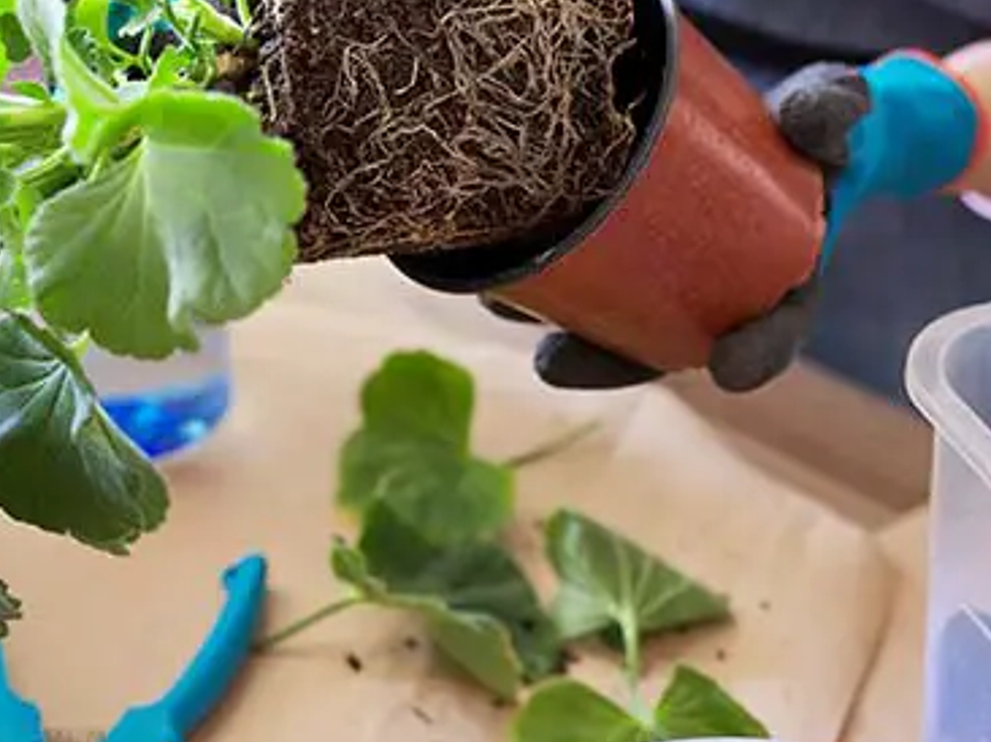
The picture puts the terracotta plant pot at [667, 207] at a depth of 37.7 in.
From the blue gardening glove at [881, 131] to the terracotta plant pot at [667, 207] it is 7.3 in.
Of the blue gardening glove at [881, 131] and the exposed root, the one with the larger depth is the blue gardening glove.
